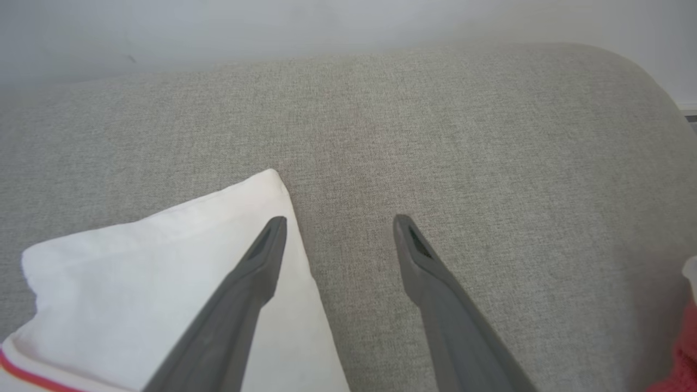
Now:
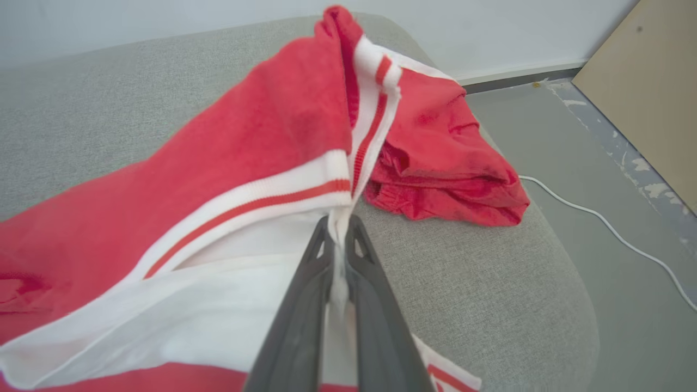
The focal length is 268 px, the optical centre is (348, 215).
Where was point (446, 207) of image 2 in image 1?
out of view
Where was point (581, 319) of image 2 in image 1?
out of view
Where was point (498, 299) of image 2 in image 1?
out of view
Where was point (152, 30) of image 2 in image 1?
[260, 24]
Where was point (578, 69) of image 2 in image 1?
out of view
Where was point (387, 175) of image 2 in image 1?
out of view
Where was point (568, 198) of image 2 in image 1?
out of view
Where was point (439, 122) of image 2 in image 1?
out of view
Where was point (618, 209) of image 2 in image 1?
out of view
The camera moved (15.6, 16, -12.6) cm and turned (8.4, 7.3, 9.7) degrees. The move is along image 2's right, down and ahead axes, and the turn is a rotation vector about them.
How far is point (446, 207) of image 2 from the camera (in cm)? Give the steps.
Match in image 1: out of view, so can't triangulate
Depth ≈ 20.3 cm
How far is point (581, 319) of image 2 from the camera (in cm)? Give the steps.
Match in image 1: out of view, so can't triangulate
Depth ≈ 20.1 cm
